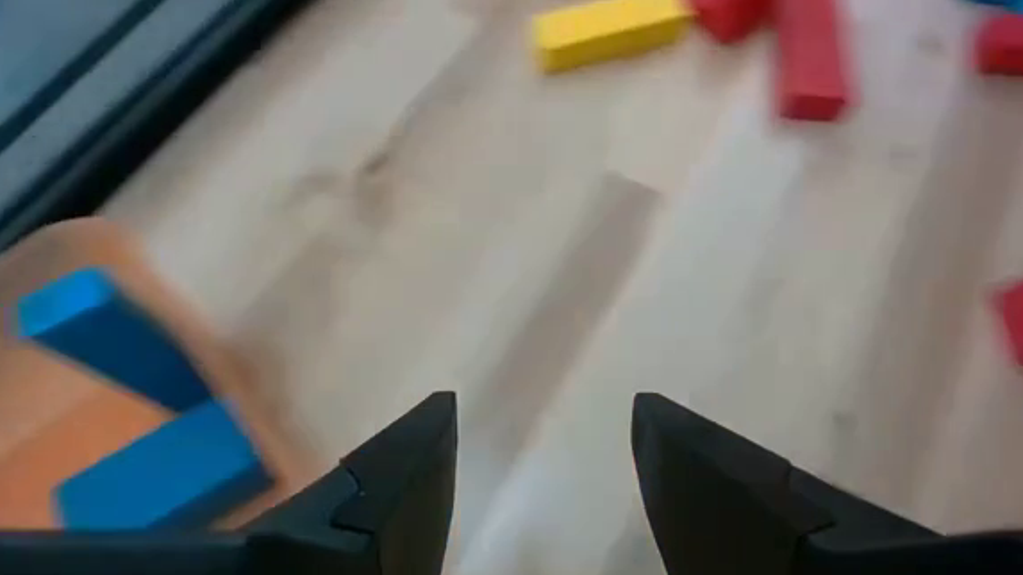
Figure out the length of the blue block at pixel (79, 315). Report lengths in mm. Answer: about 53 millimetres
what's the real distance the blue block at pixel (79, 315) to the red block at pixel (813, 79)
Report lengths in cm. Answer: about 30.1 centimetres
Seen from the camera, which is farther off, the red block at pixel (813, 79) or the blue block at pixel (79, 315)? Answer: the red block
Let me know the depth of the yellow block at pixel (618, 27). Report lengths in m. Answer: about 0.280 metres
